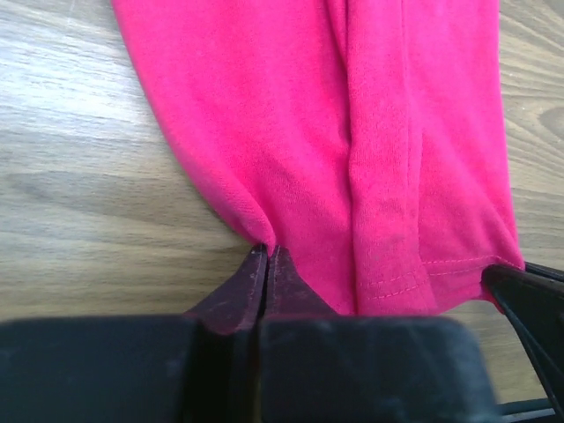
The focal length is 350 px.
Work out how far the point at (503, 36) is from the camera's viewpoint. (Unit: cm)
17.8
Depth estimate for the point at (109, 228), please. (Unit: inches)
4.9
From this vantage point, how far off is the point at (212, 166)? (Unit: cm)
13.1
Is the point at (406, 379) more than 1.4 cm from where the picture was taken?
Yep.
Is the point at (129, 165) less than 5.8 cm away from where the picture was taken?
Nope.
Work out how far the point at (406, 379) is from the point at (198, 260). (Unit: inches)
4.6
